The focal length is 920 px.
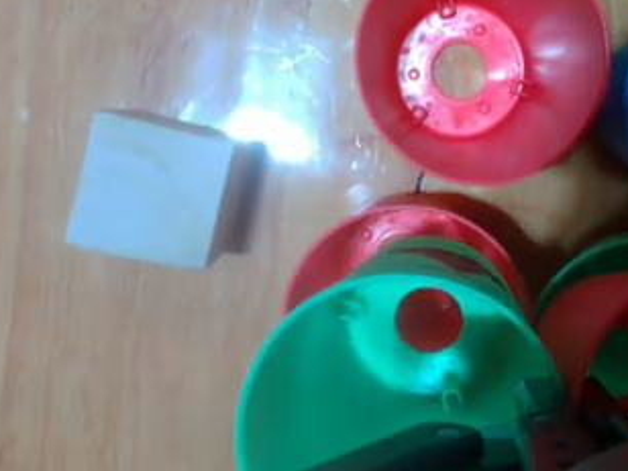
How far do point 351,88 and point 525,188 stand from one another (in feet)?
0.26

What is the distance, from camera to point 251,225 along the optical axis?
1.229 ft

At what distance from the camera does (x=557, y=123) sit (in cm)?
30.3

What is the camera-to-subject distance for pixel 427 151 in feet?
1.03

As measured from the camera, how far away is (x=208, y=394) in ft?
1.26

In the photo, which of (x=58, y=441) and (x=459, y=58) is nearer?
(x=459, y=58)

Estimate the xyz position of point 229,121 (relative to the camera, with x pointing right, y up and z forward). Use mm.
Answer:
(-34, 46, 370)

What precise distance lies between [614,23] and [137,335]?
0.748 ft

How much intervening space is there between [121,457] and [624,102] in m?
0.25

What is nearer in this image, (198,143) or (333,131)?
(198,143)

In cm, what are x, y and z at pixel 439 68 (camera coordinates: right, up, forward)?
(4.9, 6.6, 35.9)

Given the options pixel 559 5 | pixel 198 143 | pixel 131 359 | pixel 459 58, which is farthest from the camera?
pixel 131 359

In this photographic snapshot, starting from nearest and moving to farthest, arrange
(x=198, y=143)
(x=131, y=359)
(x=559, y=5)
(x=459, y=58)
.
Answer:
(x=559, y=5)
(x=198, y=143)
(x=459, y=58)
(x=131, y=359)

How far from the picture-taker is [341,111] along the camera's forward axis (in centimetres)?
36.6

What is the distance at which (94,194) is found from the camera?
1.064ft

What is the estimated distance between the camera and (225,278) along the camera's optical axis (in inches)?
14.89

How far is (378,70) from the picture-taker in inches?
12.15

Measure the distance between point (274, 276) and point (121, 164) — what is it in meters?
0.08

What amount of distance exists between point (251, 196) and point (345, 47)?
70 mm

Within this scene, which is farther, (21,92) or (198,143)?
(21,92)

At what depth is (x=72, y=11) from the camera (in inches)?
14.55

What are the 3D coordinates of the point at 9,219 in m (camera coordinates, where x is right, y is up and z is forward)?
(-0.120, 0.007, 0.382)

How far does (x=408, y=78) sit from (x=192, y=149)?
0.09 meters
